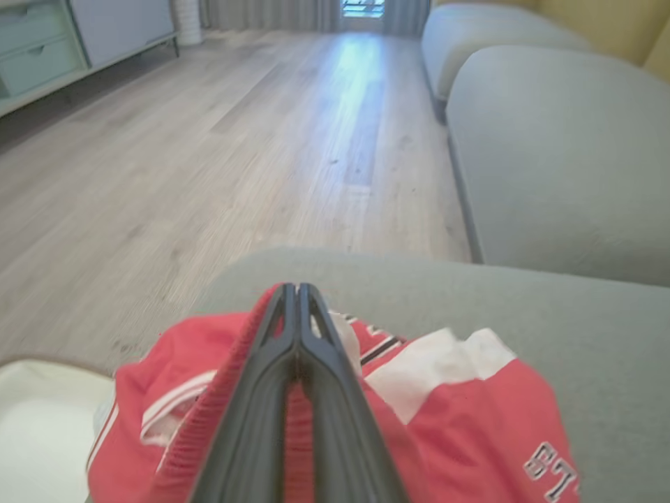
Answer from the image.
### Depth estimate for the surface at <183, 60>, please. (Unit: centimetres)
~237.7 centimetres.

### The surface at <590, 181> and the surface at <589, 111>: distance? (Unit: centimetres)
~29.9 centimetres.

### In this picture, how far from the camera is the surface at <570, 75>? (Unit: centimetres)
~95.1 centimetres.

### I'd like to know which is nearer the camera: the surface at <589, 111> or the surface at <381, 240>.
The surface at <589, 111>.

### How far from the camera would you say the surface at <590, 181> is? (Unit: centimetres)
~57.4 centimetres.

### Which sits closer to the camera, the surface at <181, 371> or the surface at <631, 337>, in this frame?
The surface at <181, 371>.

### The surface at <183, 60> to the surface at <631, 337>, how far? (Unit: centimetres)
~286.4 centimetres.

